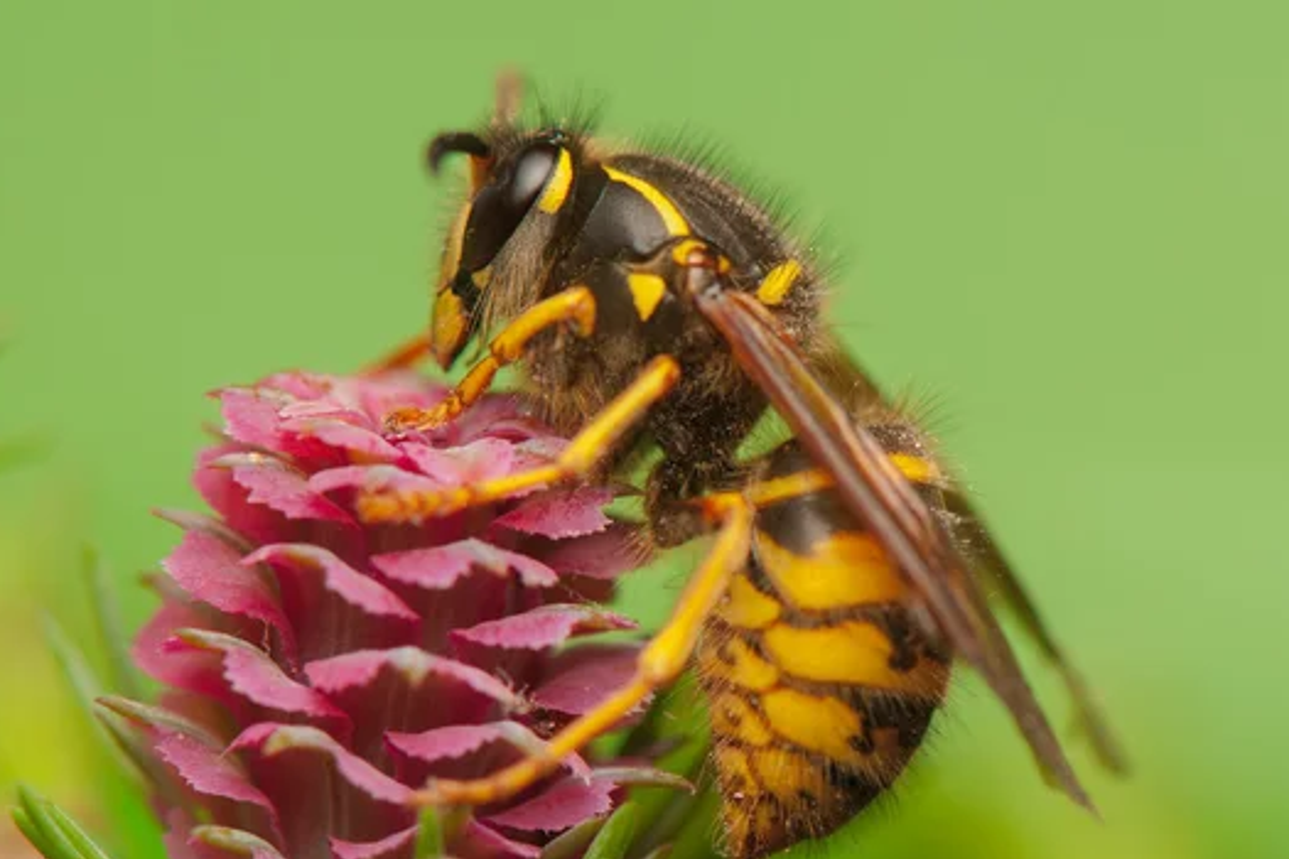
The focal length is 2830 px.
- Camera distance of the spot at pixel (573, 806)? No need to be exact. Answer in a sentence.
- Looking through the camera, the spot at pixel (573, 806) is about 5 cm away.
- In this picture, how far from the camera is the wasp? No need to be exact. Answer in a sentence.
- The distance between the lens and the wasp is 6 cm.
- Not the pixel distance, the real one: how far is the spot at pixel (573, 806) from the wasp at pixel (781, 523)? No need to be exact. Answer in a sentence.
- The 3D distance between the spot at pixel (573, 806) and the wasp at pixel (781, 523) comes to 1 cm.
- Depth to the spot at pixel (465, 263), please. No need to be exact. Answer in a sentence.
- The distance between the lens and the spot at pixel (465, 263) is 6 cm.
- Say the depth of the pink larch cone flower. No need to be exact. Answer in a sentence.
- From the viewpoint of this photo, the pink larch cone flower is 5 cm away.
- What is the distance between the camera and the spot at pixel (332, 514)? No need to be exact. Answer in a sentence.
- The scene depth at the spot at pixel (332, 514) is 5 cm.
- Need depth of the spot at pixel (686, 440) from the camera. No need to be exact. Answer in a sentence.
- Looking through the camera, the spot at pixel (686, 440) is about 6 cm away.
